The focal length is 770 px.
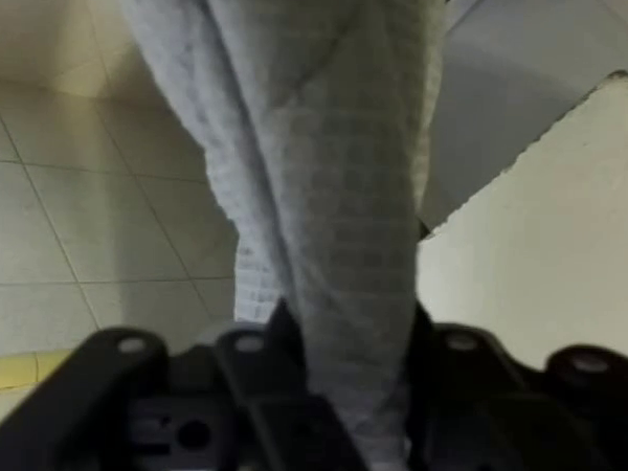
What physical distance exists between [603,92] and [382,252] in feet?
0.673

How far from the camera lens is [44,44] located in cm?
57.8

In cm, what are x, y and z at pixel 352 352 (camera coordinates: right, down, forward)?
(0.6, 1.9, 12.7)

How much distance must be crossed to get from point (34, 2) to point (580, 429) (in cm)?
53.4

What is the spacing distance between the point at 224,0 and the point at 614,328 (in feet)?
0.726

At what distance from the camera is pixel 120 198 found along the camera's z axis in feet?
1.960

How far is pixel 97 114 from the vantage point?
651mm

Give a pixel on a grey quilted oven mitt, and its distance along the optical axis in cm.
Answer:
[324, 76], 11.6 cm

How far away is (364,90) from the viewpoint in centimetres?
11.7

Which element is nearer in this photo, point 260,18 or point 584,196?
point 260,18

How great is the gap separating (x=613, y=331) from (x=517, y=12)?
53.6 cm

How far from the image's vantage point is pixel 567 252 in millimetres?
299

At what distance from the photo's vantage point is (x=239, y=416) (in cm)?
11.3

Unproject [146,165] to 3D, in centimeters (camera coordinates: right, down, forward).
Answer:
(-14.6, -6.1, 65.4)

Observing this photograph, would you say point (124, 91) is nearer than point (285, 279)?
No

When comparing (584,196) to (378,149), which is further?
(584,196)

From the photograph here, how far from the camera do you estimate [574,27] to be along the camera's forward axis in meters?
0.731

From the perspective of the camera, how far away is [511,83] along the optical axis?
76.7cm
